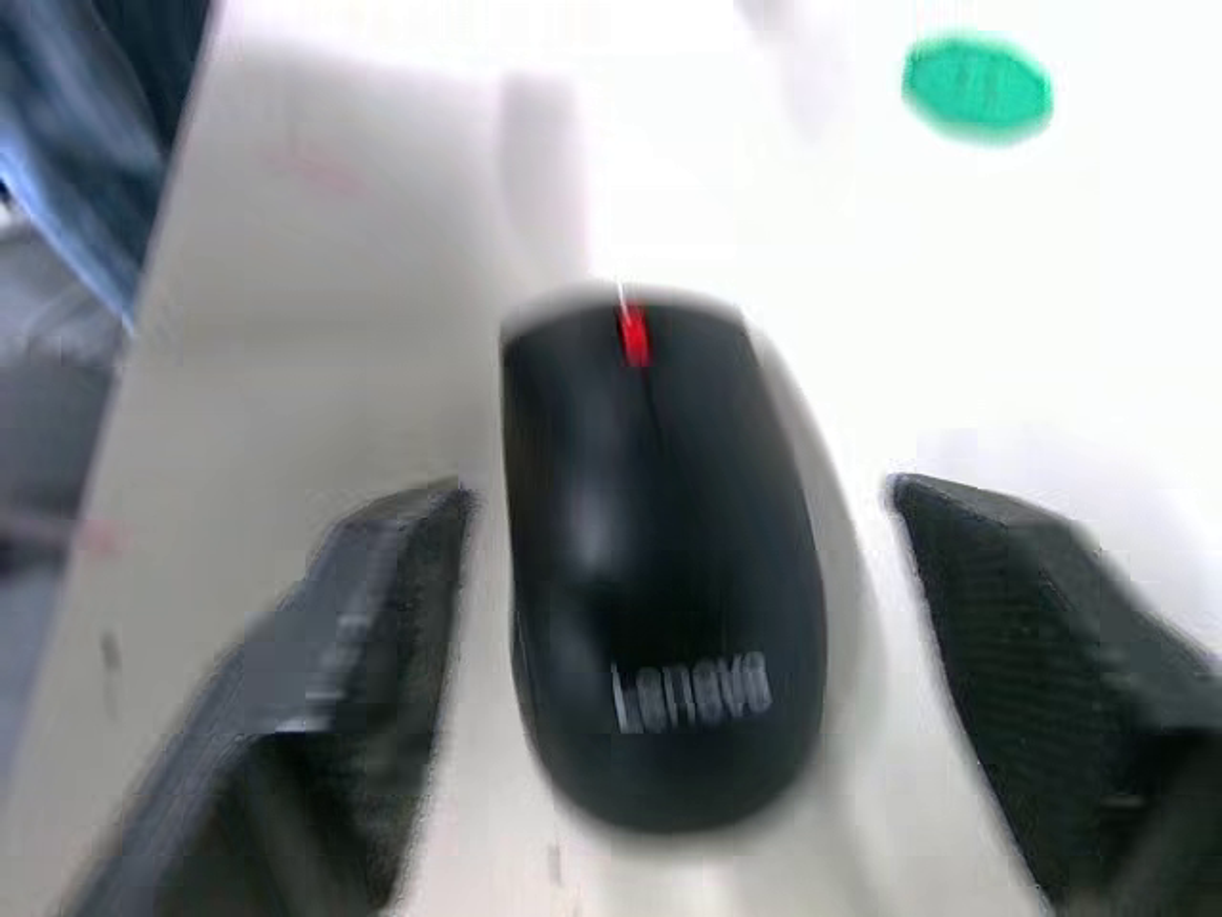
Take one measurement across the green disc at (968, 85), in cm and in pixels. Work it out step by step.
Real size ≈ 4.8 cm
Edge pixels: (901, 74), (1054, 99)
Size in pixels = √((1054 − 901)² + (99 − 74)²) = 155 px
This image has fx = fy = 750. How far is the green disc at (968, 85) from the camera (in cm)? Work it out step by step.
Distance from the camera = focal length × real size ÷ size in pixels = 750 × 4.8 ÷ 155 = 23.2 cm
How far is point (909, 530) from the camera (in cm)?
9.9
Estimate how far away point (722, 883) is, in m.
0.132
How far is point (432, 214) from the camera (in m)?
0.205
